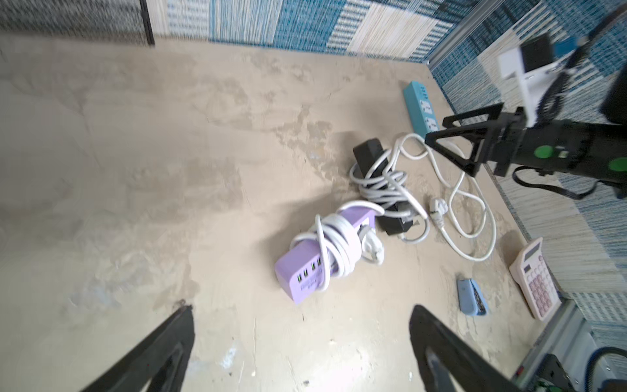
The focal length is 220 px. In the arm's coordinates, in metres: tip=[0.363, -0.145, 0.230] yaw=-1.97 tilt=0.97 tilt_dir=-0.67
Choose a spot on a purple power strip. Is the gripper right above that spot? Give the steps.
Purple power strip: at (298, 278)
Where the gripper would land: (241, 308)
Gap right in the image ≈ 0.054 m
Gap up in the image ≈ 0.029 m
Image right, in the arm's axes = (cos(yaw), sin(yaw)) = (cos(-1.97), sin(-1.97)) = (-0.389, -0.921)
Image up, in the arm's axes = (-sin(yaw), cos(yaw)) = (0.921, -0.389)
Move = gap right · image right + gap up · image up = 0.054 · (-0.389, -0.921) + 0.029 · (0.921, -0.389) = (0.006, -0.061) m
Goal = tip + move = (0.363, -0.145) + (0.006, -0.061) = (0.369, -0.206) m
Distance to move = √(0.006² + (-0.061)²) = 0.061 m
Lined up (within 0.02 m)? 0.061 ≥ 0.02, so no
